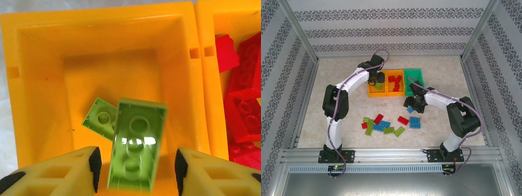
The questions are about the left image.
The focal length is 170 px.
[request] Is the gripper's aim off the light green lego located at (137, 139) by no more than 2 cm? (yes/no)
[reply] yes
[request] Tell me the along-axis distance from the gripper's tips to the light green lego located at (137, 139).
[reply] 22 mm
